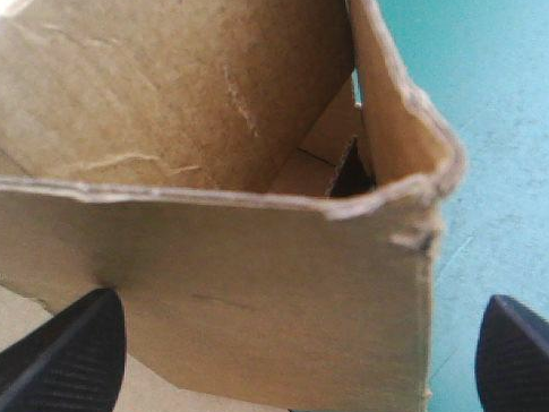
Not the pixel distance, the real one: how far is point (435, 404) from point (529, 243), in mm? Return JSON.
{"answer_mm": 79}
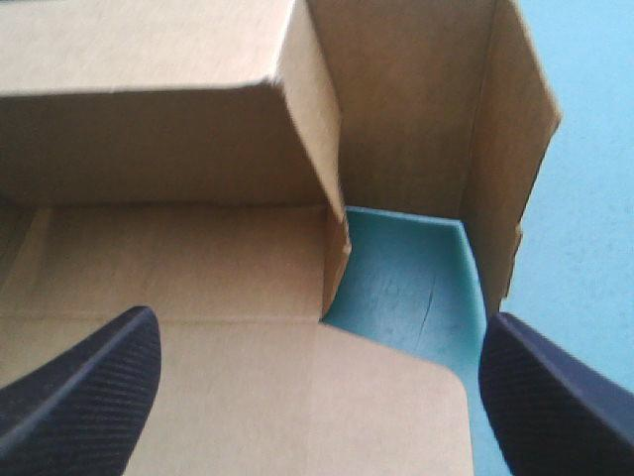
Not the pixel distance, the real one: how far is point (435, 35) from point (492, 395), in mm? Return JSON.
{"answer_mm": 201}
